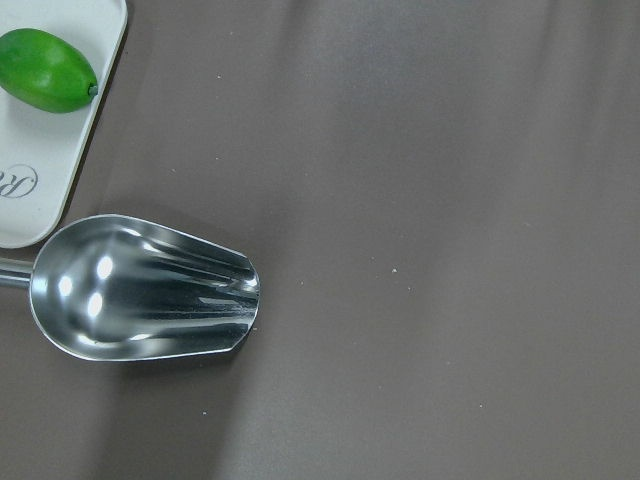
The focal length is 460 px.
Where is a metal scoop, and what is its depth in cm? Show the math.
Position in the image: (125, 287)
Edges: (130, 217), (130, 359)
Size in pixels = 359 - 217 = 142 px
Real size ≈ 10.0 cm
Distance from the camera = focal length × real size / size in pixels = 460 × 10.0 / 142 = 32.4 cm
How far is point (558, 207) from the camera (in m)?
0.359
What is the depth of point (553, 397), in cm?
35.0
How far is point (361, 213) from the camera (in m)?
0.355
